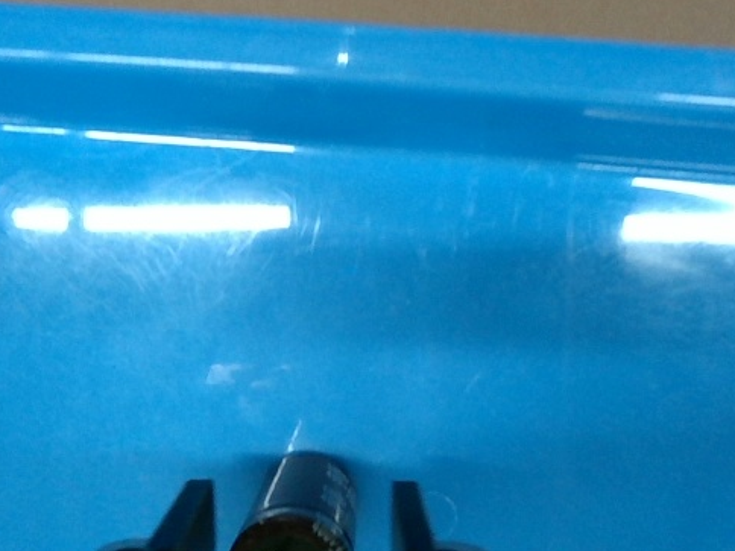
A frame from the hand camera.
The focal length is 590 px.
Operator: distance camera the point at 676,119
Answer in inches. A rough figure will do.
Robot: 6
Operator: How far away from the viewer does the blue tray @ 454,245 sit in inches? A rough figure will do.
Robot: 7
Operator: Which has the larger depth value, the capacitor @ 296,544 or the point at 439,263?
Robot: point at 439,263
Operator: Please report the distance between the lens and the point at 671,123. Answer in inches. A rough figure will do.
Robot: 6
